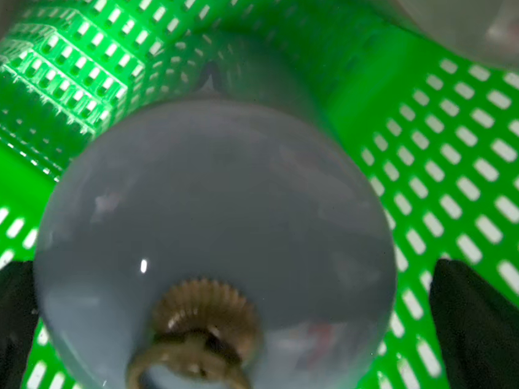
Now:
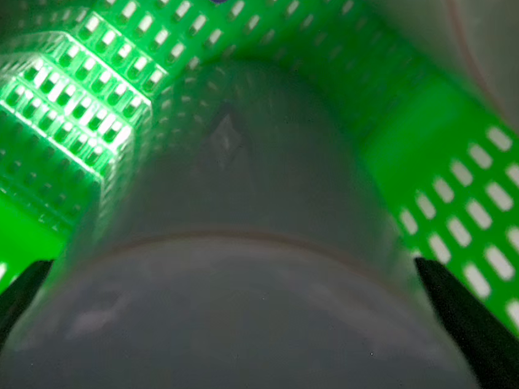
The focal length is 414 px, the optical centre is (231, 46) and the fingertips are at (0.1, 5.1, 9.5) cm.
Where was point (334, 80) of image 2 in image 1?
[302, 47]
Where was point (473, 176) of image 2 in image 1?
[415, 113]
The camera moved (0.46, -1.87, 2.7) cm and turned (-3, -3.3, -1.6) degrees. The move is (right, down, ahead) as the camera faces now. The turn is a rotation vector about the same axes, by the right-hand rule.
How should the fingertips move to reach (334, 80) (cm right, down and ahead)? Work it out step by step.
Same point in image 1: (302, 47)
Lens distortion: small
With the camera's turn undone = (302, 47) rotated by (3, 3.3, 1.6) degrees = (327, 28)
Disparity in y = 28 - 80 = -52 px
Pixels from centre = 28 - 46 = -18 px
Depth = (focal length × move down - pixels from centre × move ahead) / disparity = (414 × (-1.87) - (-18) × 2.7) / (-52) = (-774.18 - (-48.6)) / (-52) = -725.58 / (-52) = 14.0 cm
Right of the camera = (x - centre x) × depth / focal length = (334 - 231) × 14.0 / 414 = 3.5 cm
Down from the camera = (y - centre y) × depth / focal length = (80 - 46) × 14.0 / 414 = 1.1 cm
From the fingertips = (right, down, depth) - fingertips = (3.5, 1.1, 14.0) - (0.1, 5.1, 9.5) = (3.4, -4.0, 4.5) cm
Between the fingers? no
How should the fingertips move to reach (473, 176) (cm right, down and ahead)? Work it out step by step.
Same point in image 1: (415, 113)
Lens distortion: small
With the camera's turn undone = (415, 113) rotated by (3, 3.3, 1.6) degrees = (441, 98)
Disparity in y = 98 - 176 = -78 px
Pixels from centre = 98 - 46 = 52 px
Depth = (focal length × move down - pixels from centre × move ahead) / disparity = (414 × (-1.87) - 52 × 2.7) / (-78) = (-774.18 - 140.4) / (-78) = -914.58 / (-78) = 11.7 cm
Right of the camera ≈ 6.8 cm
Down from the camera ≈ 3.4 cm
From the fingertips = (right, down, depth) - fingertips = (6.8, 3.4, 11.7) - (0.1, 5.1, 9.5) = (6.7, -1.7, 2.2) cm
Between the fingers? no
